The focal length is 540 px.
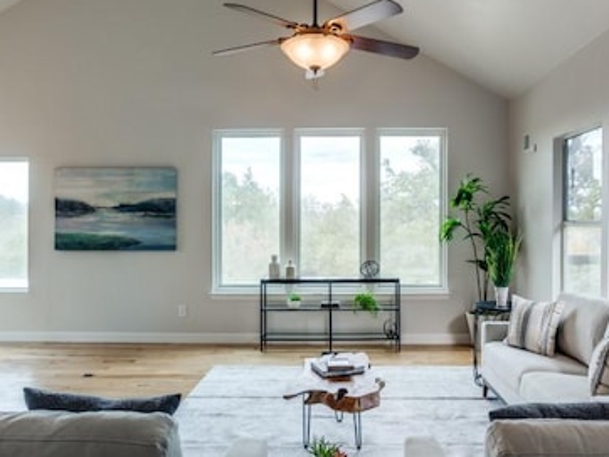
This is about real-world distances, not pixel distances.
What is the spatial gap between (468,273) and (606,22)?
9.68 ft

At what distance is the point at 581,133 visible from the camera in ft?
14.3

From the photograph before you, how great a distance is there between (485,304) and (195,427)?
2.80m

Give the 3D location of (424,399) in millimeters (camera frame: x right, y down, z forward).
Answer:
(909, 1279, 4015)

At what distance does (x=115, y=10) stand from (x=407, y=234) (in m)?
4.03

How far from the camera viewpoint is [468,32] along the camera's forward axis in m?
4.67

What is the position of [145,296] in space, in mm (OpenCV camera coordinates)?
(-1731, 741, 6026)

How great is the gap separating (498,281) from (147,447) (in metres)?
4.68

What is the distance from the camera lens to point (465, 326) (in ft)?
19.1

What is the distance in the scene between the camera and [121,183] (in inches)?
236

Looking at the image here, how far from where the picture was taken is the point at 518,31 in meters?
4.21

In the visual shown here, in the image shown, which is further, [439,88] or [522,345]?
[439,88]

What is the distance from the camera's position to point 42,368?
510cm

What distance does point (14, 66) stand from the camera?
6.05m

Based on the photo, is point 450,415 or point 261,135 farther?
point 261,135

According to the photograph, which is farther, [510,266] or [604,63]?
[510,266]

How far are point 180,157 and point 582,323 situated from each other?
14.1 feet

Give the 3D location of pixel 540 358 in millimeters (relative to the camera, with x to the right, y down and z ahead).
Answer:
(1543, 846, 3433)

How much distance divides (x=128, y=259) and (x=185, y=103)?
5.99 ft

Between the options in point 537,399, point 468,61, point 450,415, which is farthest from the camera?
point 468,61

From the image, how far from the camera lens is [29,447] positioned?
4.17 feet

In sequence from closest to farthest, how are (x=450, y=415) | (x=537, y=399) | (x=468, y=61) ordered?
(x=537, y=399), (x=450, y=415), (x=468, y=61)

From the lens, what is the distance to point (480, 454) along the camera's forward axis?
3.08m
